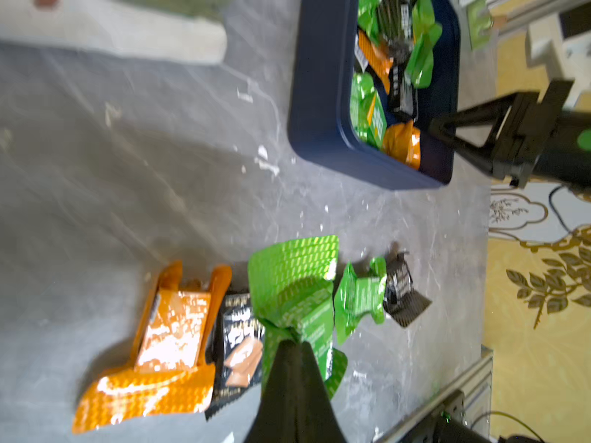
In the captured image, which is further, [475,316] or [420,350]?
[475,316]

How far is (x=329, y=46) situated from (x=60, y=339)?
228mm

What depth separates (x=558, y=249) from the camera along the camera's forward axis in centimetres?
53.5

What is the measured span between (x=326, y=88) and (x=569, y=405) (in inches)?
29.85

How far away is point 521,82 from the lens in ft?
1.915

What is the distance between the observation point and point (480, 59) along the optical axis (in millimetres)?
503

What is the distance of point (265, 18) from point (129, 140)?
137 millimetres

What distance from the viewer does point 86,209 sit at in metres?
0.126

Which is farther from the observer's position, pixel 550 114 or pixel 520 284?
pixel 520 284

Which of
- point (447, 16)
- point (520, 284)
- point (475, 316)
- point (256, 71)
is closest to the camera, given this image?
point (256, 71)

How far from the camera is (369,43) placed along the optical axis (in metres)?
0.242

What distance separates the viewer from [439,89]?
0.955ft

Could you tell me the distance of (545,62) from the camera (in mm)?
241

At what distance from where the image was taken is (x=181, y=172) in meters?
0.155

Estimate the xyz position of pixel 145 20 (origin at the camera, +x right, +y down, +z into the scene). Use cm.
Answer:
(-8.2, -10.3, 13.0)

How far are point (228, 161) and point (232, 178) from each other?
0.012 metres

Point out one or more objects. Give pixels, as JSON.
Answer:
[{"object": "green cookie packet", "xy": [294, 284]}]

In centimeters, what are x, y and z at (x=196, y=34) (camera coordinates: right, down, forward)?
(-6.0, -10.6, 14.5)
